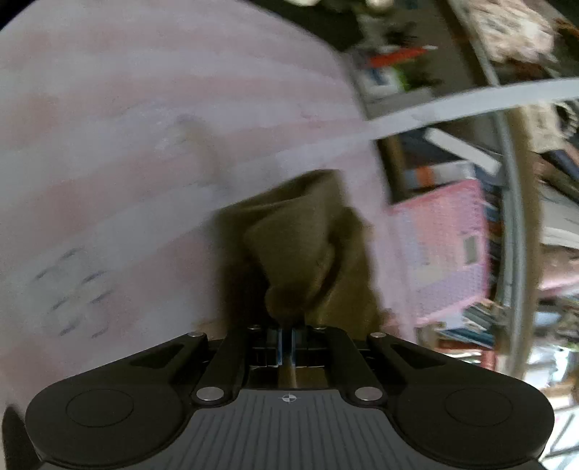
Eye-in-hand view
- distance from camera to the surface at (318, 391): 2.4 inches
- est. distance the surface at (284, 122) to the surface at (488, 340): 30.8 inches
- depth of the surface at (345, 431): 1.8 inches
- depth of the surface at (413, 144): 20.5 inches
- depth difference (the surface at (488, 340) farther than the surface at (245, 254)): 16.5 inches
- camera distance difference the surface at (355, 124) vs the surface at (284, 122): 7.0 inches
